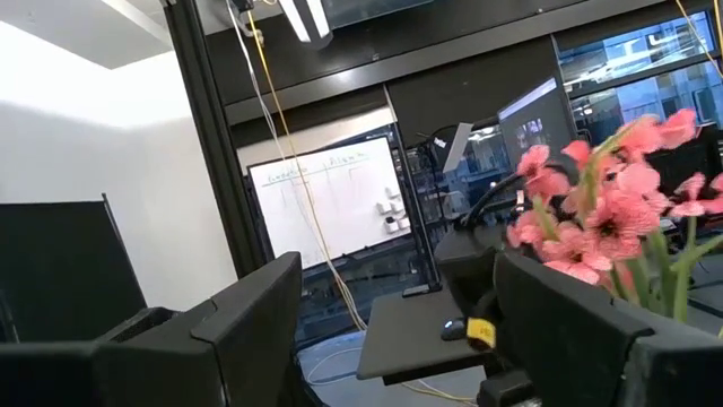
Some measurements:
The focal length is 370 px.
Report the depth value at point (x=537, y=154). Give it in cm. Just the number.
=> 26.7
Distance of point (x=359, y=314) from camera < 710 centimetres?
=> yes
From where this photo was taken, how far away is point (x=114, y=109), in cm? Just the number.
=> 302.9
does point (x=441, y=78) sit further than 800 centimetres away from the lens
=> no
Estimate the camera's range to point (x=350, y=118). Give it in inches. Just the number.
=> 134.3
